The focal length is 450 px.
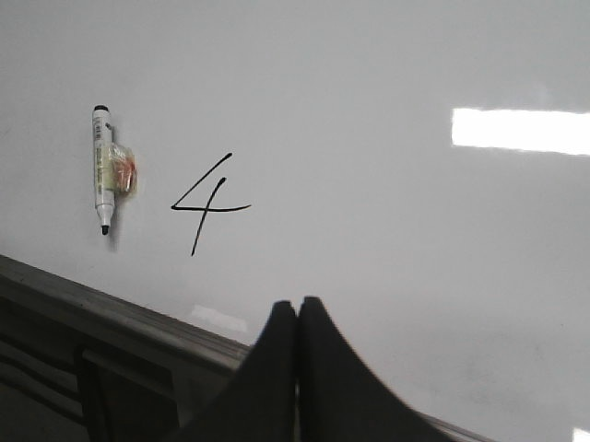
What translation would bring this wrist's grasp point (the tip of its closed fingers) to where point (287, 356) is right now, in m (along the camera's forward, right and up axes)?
(-0.032, -0.003, 0.004)

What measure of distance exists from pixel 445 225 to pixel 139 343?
0.251m

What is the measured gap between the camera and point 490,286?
269mm

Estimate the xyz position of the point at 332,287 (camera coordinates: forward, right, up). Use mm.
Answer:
(309, 23, -52)

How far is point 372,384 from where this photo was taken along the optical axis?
76 millimetres

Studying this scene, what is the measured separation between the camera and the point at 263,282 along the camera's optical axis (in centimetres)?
33.1

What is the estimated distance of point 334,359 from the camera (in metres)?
0.084

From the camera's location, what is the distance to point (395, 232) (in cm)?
30.3

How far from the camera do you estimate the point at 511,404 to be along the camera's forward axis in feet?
0.806

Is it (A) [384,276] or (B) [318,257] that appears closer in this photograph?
(A) [384,276]

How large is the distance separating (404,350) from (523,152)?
14.4cm

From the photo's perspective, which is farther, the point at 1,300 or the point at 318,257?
the point at 1,300

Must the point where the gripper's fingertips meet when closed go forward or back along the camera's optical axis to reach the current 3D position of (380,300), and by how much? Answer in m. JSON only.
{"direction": "forward", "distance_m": 0.175}

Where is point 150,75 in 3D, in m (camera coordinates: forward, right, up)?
(0.453, -0.148, 0.135)

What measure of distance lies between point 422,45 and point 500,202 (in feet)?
0.437

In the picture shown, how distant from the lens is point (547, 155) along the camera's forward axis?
279mm

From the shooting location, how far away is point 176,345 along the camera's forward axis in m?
0.337

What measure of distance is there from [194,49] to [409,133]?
0.237 m

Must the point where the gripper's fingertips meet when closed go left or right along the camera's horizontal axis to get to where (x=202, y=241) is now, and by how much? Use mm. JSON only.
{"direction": "left", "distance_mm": 79}

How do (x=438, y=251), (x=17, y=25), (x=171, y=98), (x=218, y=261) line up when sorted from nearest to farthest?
1. (x=438, y=251)
2. (x=218, y=261)
3. (x=171, y=98)
4. (x=17, y=25)

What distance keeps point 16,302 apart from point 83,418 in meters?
0.158

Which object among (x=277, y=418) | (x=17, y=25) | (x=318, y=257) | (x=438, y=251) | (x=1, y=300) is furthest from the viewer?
(x=17, y=25)

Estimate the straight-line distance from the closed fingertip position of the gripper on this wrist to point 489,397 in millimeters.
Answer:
184

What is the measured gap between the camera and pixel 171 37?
45.7 cm

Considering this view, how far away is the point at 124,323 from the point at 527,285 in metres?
0.292

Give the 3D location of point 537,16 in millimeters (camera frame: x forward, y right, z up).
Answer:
(304, 160, 131)

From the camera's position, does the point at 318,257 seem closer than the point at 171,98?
Yes
